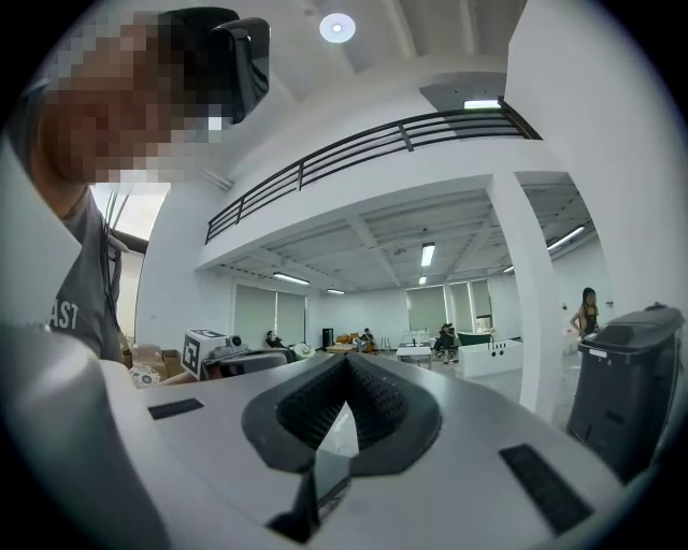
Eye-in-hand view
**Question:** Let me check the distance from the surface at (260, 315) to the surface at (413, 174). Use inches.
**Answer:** ~211.4 inches

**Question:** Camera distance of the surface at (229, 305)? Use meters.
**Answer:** Somewhere near 3.776 meters.

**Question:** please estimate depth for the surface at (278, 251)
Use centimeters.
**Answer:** The depth is 306.4 centimeters.

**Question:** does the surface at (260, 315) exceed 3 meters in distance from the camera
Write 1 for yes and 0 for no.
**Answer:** 1

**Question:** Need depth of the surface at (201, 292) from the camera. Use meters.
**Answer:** Estimated at 3.099 meters.

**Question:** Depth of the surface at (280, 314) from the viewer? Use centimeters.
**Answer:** Depth: 562.8 centimeters.

